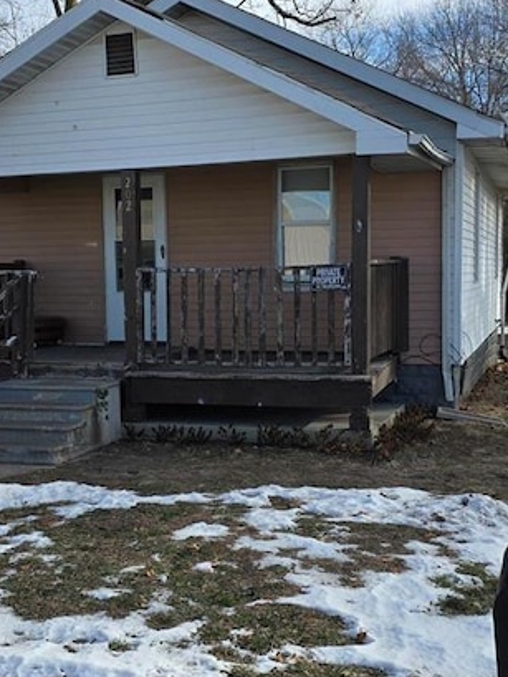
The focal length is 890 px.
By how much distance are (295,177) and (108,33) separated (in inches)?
112

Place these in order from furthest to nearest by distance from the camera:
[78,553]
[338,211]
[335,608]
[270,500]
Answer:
1. [338,211]
2. [270,500]
3. [78,553]
4. [335,608]

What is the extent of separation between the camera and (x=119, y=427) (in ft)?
30.6

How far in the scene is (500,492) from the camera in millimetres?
6917

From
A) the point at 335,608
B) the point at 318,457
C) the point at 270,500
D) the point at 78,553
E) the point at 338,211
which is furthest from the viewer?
the point at 338,211

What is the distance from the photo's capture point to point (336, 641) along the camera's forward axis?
161 inches

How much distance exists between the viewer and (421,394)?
11026 mm

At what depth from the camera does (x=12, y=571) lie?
5027 millimetres

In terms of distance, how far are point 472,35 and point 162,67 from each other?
2763cm

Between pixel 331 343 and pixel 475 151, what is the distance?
3.92 m

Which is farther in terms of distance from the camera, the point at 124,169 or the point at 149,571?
the point at 124,169

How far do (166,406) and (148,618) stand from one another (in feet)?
19.0

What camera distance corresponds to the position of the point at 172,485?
282 inches

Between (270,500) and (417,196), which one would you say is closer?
(270,500)

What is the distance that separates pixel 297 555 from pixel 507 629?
10.8ft

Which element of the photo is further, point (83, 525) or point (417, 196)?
point (417, 196)

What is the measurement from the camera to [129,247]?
921 centimetres

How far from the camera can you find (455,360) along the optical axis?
438 inches

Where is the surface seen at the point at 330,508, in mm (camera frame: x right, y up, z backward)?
(545, -1232, -6444)

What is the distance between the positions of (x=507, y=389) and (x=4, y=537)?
367 inches

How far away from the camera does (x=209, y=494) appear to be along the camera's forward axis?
6.88m

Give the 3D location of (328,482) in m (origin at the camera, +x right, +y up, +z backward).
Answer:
(0.61, -1.18, -7.33)

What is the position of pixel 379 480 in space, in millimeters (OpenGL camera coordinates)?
(1035, -1180, -7407)
